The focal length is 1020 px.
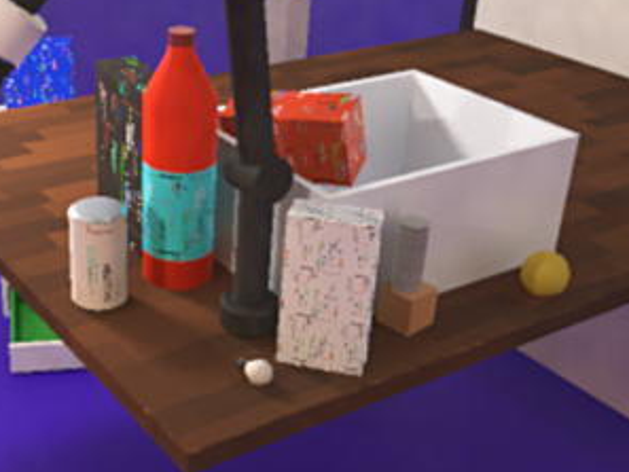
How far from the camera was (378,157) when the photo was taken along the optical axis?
1.55 meters

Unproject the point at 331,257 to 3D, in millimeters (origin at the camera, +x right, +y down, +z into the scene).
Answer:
(17, 22, 1052)

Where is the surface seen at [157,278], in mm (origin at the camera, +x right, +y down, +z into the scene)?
(-192, 52, 1239)

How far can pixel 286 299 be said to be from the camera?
108.3 cm

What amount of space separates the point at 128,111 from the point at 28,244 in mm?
230

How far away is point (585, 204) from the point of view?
1566 millimetres

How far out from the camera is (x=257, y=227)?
110.6 centimetres

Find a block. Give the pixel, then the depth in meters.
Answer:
(407,307), 1.176 meters

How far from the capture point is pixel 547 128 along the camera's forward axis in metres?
1.35

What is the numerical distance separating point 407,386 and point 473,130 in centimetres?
46.1

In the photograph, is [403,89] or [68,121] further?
[68,121]

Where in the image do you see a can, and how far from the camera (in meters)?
(98, 252), 1.141 meters

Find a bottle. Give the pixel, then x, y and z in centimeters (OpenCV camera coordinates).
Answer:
(178, 168), at (-15.6, -7.8, 116.9)

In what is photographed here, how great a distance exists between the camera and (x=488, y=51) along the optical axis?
7.428ft

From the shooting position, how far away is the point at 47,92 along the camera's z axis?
2.43 meters

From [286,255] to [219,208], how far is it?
0.25 metres

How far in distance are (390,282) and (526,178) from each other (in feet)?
0.77

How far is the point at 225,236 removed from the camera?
4.225 ft

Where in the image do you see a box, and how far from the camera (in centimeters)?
(329, 284), 106.6 centimeters
